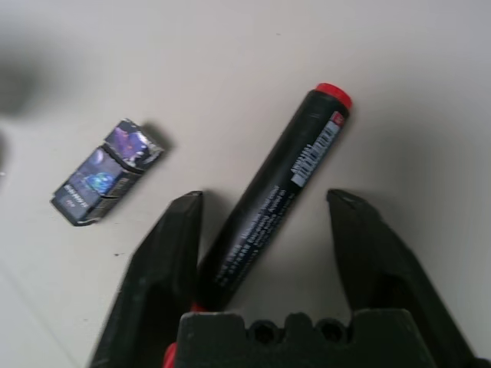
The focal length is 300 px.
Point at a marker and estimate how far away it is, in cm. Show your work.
Pixel: (276, 192)
Edges: (201, 306), (340, 89)
Apparent size = √((340 - 201)² + (306 - 89)²) = 258 px
Real size ≈ 9.4 cm
Depth = focal length · real size / apparent size = 300 · 9.4 / 258 = 10.9 cm
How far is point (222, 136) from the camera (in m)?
0.12
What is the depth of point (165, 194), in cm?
12.2
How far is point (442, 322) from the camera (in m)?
0.07
